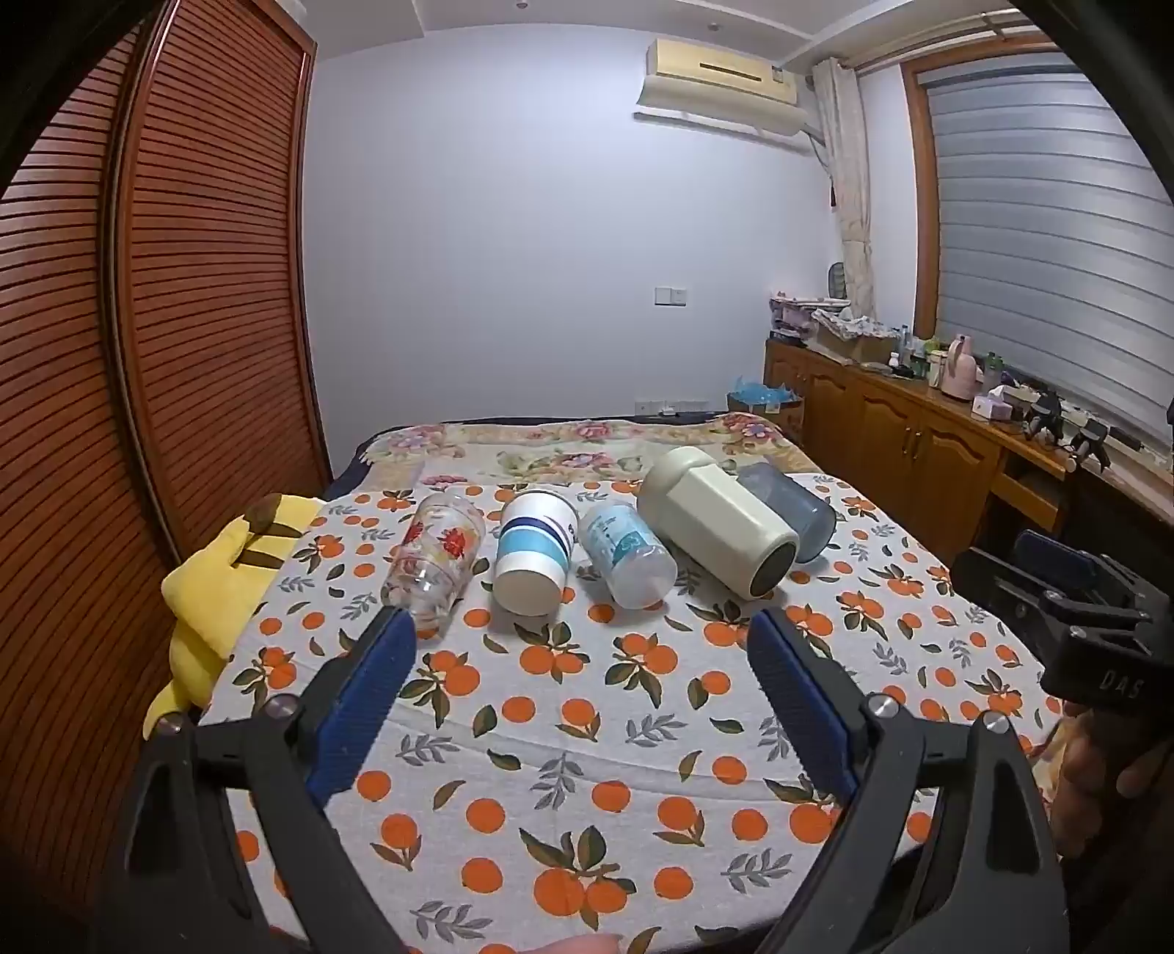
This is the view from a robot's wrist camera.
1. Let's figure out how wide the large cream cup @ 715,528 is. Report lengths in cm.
About 7.4 centimetres across.
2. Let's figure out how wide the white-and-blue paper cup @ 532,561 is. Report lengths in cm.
About 5.6 centimetres across.
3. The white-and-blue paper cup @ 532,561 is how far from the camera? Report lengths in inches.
Roughly 12.4 inches.
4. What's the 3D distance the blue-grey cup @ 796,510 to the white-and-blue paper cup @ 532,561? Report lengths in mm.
About 244 millimetres, straight-line.
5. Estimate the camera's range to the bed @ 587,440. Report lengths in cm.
Somewhere near 142.2 centimetres.
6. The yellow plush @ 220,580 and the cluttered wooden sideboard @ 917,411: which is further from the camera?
The cluttered wooden sideboard sits farther back.
